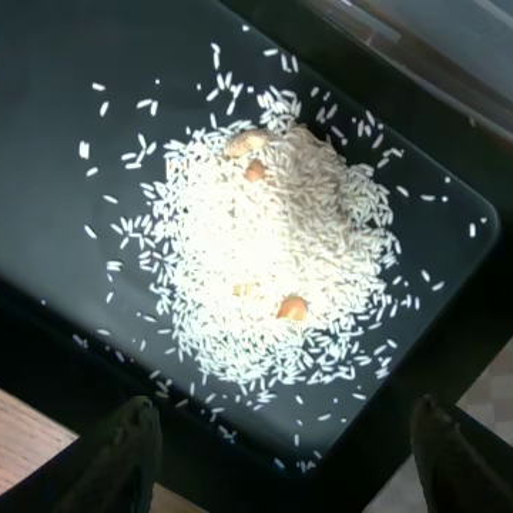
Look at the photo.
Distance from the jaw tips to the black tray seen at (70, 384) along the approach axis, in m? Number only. 0.089
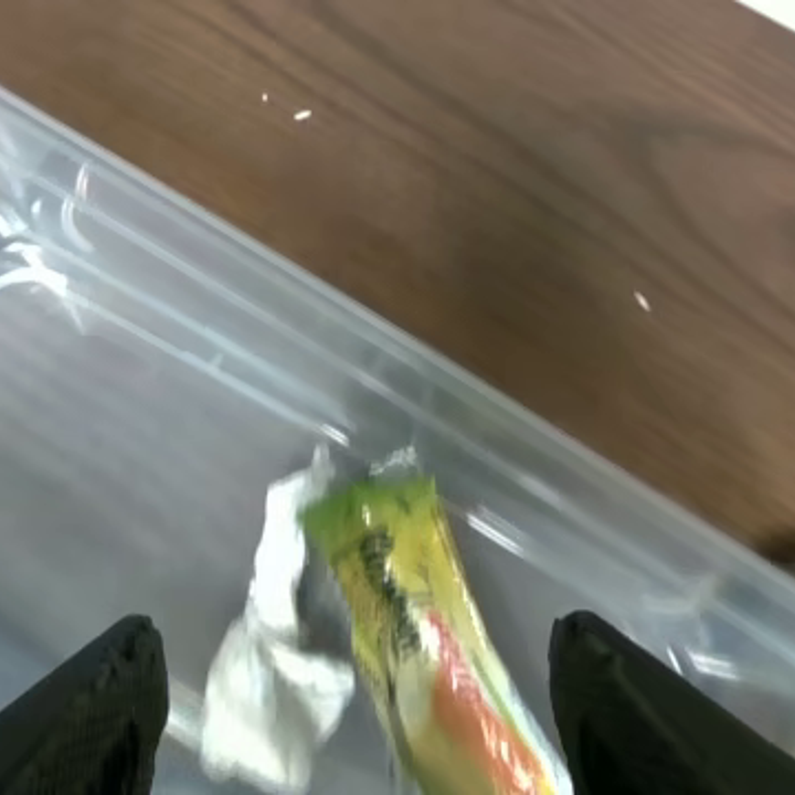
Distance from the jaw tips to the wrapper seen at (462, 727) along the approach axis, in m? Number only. 0.085
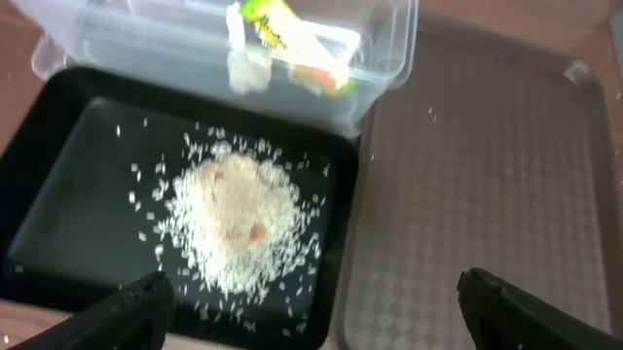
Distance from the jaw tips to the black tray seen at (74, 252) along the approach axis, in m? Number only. 0.131
